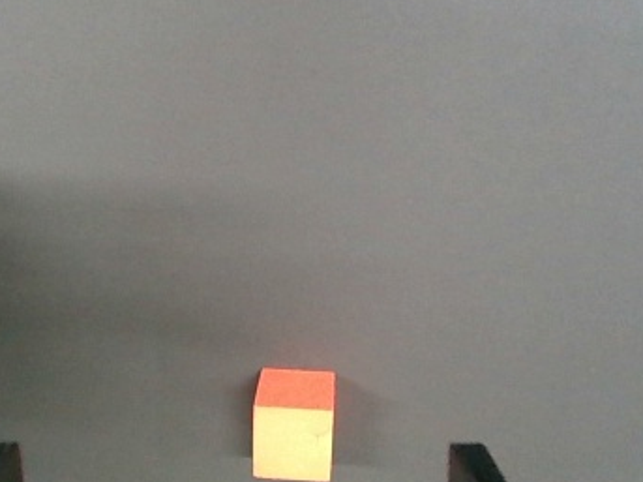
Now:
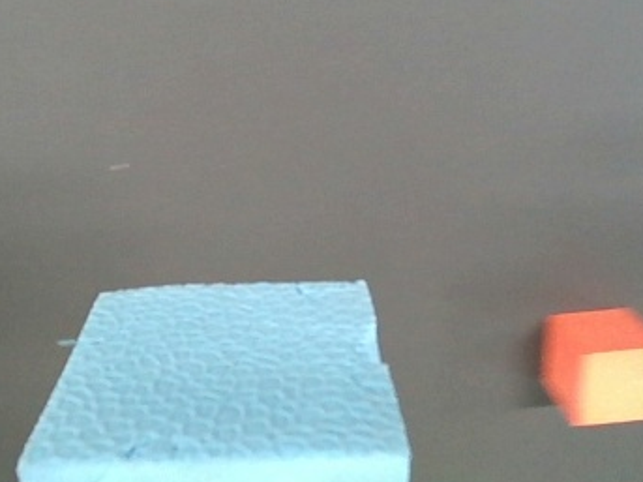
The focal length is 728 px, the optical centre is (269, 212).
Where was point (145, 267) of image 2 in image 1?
out of view
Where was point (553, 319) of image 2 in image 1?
[263, 372]
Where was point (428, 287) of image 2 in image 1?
[144, 324]
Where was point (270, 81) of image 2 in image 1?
[0, 117]
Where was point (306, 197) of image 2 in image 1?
[33, 225]
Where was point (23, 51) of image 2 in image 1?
out of view
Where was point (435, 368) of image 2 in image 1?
[154, 402]
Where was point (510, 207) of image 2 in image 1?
[219, 257]
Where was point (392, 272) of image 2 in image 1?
[111, 305]
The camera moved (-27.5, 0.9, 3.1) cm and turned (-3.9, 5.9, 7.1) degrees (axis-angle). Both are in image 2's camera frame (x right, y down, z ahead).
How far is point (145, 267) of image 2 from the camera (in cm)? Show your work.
Match in image 1: out of view, so can't triangulate
Estimated depth ≈ 54.3 cm
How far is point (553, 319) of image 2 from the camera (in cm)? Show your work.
Match in image 1: (263, 372)
Lens distortion: small
Without the rotation = (263, 372) rotated by (3.9, -5.9, -7.1) degrees = (205, 326)
Parallax in x = 205 − 553 = -348 px
Pixels from centre = 205 − 269 = -64 px
Depth = (focal length × move right − pixels from centre × move ahead) ÷ parallax = (728 × (-27.5) − (-64) × 3.1) ÷ (-348) = (-20020 − (-198.4)) ÷ (-348) = -19821.6 ÷ (-348) = 57.0 cm
